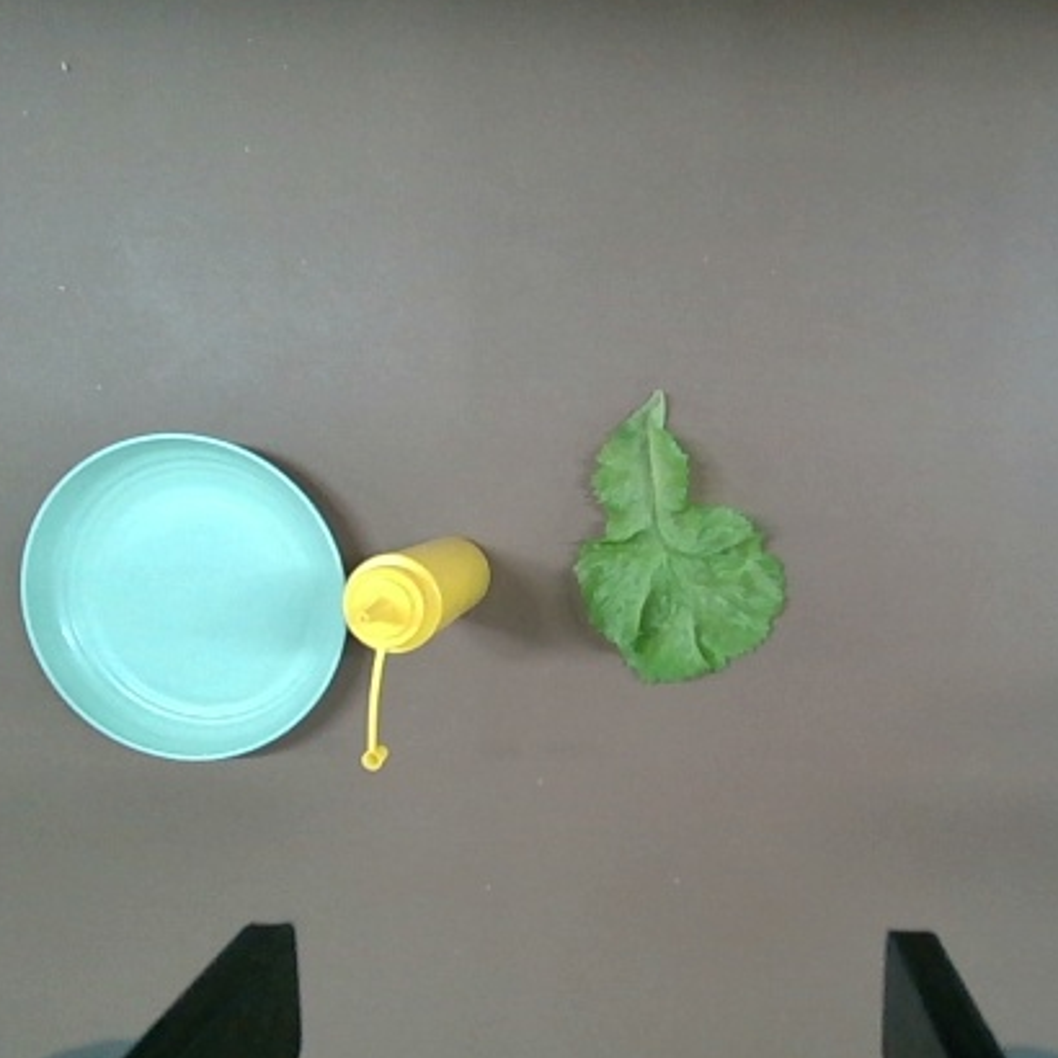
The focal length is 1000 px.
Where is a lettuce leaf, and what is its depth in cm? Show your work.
Pixel: (679, 579)
Edges: (596, 464), (732, 658)
Size in pixels = sqrt((732 - 596)^2 + (658 - 464)^2) = 237 px
True size ≈ 14.3 cm
Distance from the camera = focal length * true size / size in pixels = 1000 * 14.3 / 237 = 60.3 cm
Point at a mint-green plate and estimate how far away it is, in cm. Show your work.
Pixel: (181, 584)
Edges: (183, 434), (183, 759)
Size in pixels = 759 - 434 = 325 px
True size ≈ 19.8 cm
Distance from the camera = focal length * true size / size in pixels = 1000 * 19.8 / 325 = 60.9 cm
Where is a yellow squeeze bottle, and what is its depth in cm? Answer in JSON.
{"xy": [406, 597], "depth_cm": 46.3}
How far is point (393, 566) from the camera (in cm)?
46.9
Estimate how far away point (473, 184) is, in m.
0.579
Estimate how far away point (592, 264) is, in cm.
58.4
